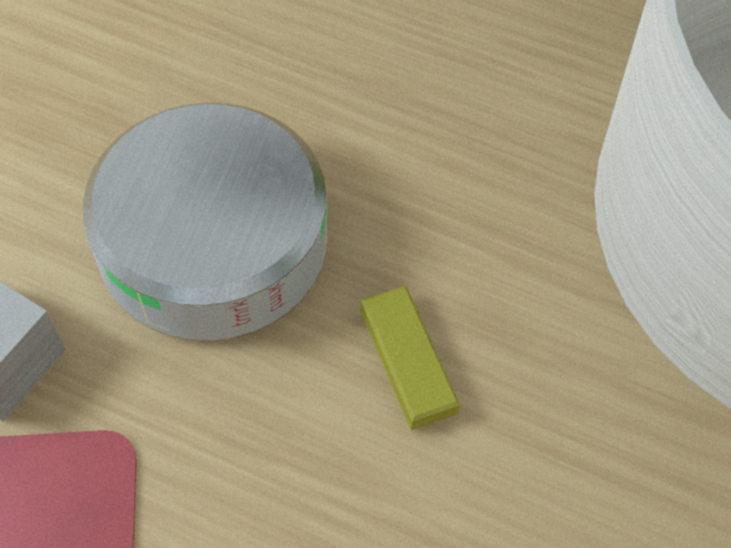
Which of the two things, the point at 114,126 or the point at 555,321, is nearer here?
the point at 555,321

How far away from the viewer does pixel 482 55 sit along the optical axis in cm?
46.1

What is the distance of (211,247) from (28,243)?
0.084 meters

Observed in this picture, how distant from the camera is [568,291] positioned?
405 millimetres

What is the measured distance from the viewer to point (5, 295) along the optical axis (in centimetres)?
36.7

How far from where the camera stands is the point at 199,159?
0.389m

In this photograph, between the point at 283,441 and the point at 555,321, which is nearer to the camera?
the point at 283,441

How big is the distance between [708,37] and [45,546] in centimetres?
32.3

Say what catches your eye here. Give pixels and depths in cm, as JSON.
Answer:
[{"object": "can", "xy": [207, 220], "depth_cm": 37.6}]

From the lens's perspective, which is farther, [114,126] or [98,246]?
[114,126]

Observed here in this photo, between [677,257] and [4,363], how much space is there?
220 millimetres

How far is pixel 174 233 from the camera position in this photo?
37.4 cm

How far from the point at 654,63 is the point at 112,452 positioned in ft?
0.706

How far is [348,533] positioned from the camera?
359 millimetres

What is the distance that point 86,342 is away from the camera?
39.1 cm

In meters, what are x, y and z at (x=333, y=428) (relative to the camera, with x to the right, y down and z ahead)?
(-0.011, 0.053, 0.377)

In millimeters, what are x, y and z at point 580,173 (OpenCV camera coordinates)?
(85, -40, 432)

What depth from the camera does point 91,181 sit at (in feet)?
1.264
